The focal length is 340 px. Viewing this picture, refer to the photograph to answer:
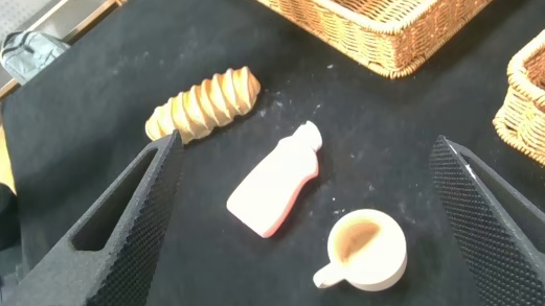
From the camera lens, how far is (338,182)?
31.9cm

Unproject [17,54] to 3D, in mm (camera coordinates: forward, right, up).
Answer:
(1699, -1253, 482)

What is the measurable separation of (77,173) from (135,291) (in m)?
0.45

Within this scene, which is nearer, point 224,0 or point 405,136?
point 405,136

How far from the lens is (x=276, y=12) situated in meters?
0.48

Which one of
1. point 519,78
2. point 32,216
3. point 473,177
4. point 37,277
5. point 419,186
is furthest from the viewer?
point 32,216

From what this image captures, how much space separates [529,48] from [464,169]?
206 mm

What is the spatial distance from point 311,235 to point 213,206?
113mm

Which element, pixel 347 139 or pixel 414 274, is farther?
pixel 347 139

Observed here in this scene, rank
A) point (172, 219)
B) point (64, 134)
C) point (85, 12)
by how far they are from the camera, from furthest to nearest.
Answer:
point (85, 12)
point (64, 134)
point (172, 219)

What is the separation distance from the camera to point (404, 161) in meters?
0.30

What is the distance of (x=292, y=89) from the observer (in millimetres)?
400

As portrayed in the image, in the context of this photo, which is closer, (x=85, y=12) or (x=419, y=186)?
(x=419, y=186)

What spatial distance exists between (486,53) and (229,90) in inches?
10.49

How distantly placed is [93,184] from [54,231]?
73 millimetres

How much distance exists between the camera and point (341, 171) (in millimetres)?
322

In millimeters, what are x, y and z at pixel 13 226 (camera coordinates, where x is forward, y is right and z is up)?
(476, -361, -102)

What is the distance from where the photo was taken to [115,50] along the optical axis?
0.60 m

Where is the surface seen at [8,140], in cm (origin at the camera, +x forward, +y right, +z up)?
(58.3, -44.7, 2.1)

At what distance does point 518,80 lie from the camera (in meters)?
0.23

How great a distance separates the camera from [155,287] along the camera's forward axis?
13.19 inches

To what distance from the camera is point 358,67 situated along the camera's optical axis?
14.94 inches

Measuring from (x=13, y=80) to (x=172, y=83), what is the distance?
2.18 meters
